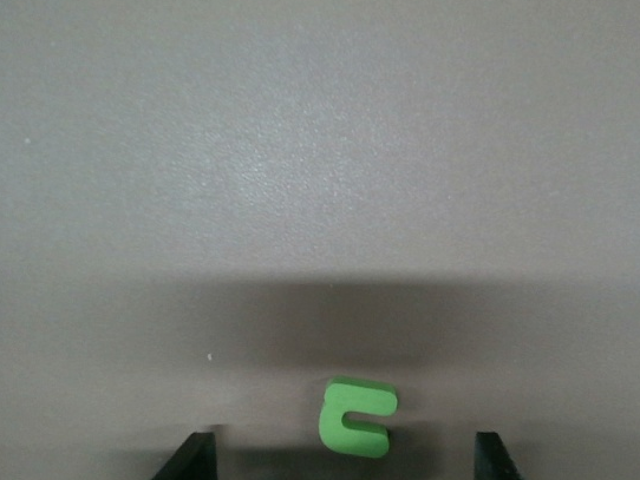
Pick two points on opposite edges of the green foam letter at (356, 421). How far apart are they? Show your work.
Actual span ≈ 2.5 cm
Edge pixels: (350, 454), (364, 380)
Span in pixels = √((364 − 350)² + (454 − 380)²) = 75 px
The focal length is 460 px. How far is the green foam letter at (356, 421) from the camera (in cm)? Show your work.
Distance = focal length × actual span / span in pixels = 460 × 2.5 / 75 = 15.3 cm
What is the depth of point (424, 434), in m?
0.159
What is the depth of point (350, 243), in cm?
15.2
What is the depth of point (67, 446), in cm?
15.0
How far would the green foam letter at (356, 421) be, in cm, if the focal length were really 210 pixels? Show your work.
Distance = focal length × actual span / span in pixels = 210 × 2.5 / 75 = 7.0 cm
